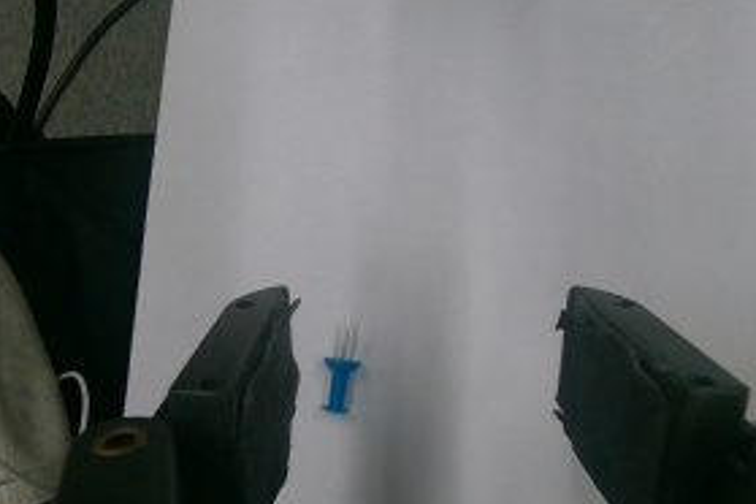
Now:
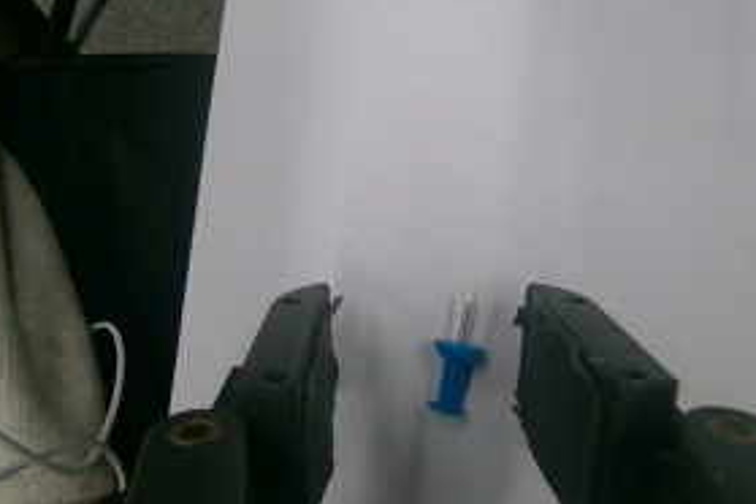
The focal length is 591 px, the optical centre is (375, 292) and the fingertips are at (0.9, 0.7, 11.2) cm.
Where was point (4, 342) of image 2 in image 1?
out of view
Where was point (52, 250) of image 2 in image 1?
[23, 312]
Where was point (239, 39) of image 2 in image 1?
[179, 110]
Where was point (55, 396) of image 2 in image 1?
[28, 436]
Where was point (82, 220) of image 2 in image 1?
[50, 286]
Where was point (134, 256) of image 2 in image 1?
[96, 314]
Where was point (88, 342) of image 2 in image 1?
[56, 390]
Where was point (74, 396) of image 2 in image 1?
[45, 435]
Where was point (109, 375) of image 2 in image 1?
[75, 416]
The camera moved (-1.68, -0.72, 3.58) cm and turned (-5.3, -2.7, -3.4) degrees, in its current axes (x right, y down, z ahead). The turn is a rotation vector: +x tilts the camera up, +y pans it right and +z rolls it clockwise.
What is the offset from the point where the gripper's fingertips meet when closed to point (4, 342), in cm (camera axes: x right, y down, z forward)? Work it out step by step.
Same point in image 1: out of view, so can't triangulate
Depth by eye ≈ 16.0 cm
Right of the camera = (x - centre x) * depth / focal length = (4 - 375) * 16.0 / 591 = -10.0 cm
Down from the camera = (y - centre y) * depth / focal length = (342 - 292) * 16.0 / 591 = 1.4 cm
From the fingertips = (right, down, depth) - fingertips = (-10.0, 1.4, 16.0) - (0.9, 0.7, 11.2) = (-10.9, 0.7, 4.8) cm
If I closed now, would that point be between the fingertips? no
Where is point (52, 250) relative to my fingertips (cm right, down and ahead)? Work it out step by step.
Same point in image 1: (23, 312)
Lens distortion: small
Corrected for the turn = (23, 312) rotated by (5.3, 2.7, 3.4) degrees = (60, 238)
Parallax in y = 238 - 250 = -12 px
Pixels from centre = 238 - 292 = -54 px
Depth = (focal length * move down - pixels from centre * move ahead) / parallax = (591 * (-0.72) - (-54) * 3.58) / (-12) = (-425.52 - (-193.32)) / (-12) = -232.2 / (-12) = 19.3 cm
Right of the camera = (x - centre x) * depth / focal length = (52 - 375) * 19.3 / 591 = -10.5 cm
Down from the camera = (y - centre y) * depth / focal length = (250 - 292) * 19.3 / 591 = -1.4 cm
From the fingertips = (right, down, depth) - fingertips = (-10.5, -1.4, 19.3) - (0.9, 0.7, 11.2) = (-11.4, -2.1, 8.1) cm
If I closed now, would that point be between the fingertips? no
